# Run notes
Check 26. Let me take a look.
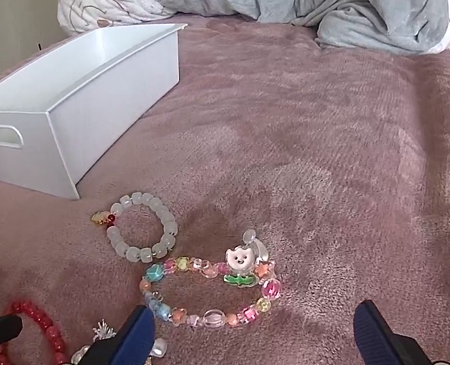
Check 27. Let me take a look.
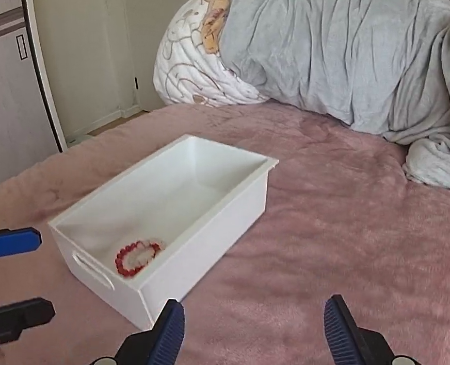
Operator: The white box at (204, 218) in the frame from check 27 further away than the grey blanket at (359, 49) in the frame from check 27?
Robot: no
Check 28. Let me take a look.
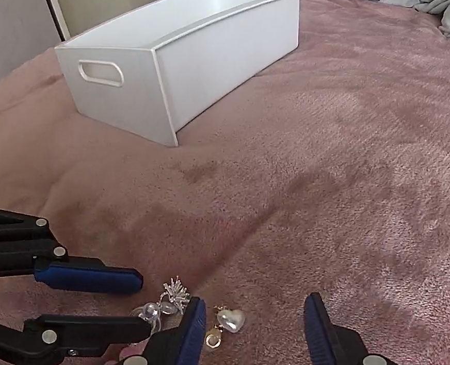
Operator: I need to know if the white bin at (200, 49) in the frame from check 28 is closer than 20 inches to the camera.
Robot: yes
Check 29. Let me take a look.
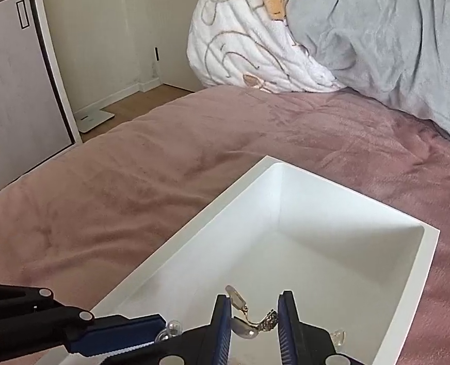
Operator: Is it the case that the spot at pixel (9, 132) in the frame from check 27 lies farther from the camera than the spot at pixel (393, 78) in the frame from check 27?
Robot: yes
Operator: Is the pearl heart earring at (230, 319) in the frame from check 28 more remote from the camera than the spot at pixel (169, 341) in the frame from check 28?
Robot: yes
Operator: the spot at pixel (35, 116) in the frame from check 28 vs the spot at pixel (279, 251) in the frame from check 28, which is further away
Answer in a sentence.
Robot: For the spot at pixel (35, 116) in the frame from check 28 versus the spot at pixel (279, 251) in the frame from check 28, the deeper object is the spot at pixel (35, 116) in the frame from check 28.
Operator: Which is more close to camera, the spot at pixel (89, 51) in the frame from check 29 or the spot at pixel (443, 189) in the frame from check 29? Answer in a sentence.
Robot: In the comparison between the spot at pixel (89, 51) in the frame from check 29 and the spot at pixel (443, 189) in the frame from check 29, the closer to the camera is the spot at pixel (443, 189) in the frame from check 29.
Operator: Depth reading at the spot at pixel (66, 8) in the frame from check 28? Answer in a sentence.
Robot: The range from the camera to the spot at pixel (66, 8) in the frame from check 28 is 71.8 inches.
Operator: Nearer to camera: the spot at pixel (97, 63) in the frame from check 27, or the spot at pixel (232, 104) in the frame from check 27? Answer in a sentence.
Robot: Measured from the camera, the closer of the spot at pixel (97, 63) in the frame from check 27 and the spot at pixel (232, 104) in the frame from check 27 is the spot at pixel (232, 104) in the frame from check 27.
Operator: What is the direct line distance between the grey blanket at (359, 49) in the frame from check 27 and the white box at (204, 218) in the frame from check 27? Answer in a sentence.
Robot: The 3D distance between the grey blanket at (359, 49) in the frame from check 27 and the white box at (204, 218) in the frame from check 27 comes to 22.0 inches.
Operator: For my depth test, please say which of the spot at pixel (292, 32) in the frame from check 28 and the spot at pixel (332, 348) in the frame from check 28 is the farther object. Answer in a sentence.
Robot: Seen from the camera, of the spot at pixel (292, 32) in the frame from check 28 and the spot at pixel (332, 348) in the frame from check 28 the further one is the spot at pixel (292, 32) in the frame from check 28.
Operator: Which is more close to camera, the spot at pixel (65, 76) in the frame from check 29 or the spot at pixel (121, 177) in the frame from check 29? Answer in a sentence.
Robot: From the camera's viewpoint, the closer of the spot at pixel (65, 76) in the frame from check 29 and the spot at pixel (121, 177) in the frame from check 29 is the spot at pixel (121, 177) in the frame from check 29.
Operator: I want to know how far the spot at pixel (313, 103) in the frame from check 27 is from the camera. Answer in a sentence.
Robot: The spot at pixel (313, 103) in the frame from check 27 has a depth from the camera of 30.1 inches.
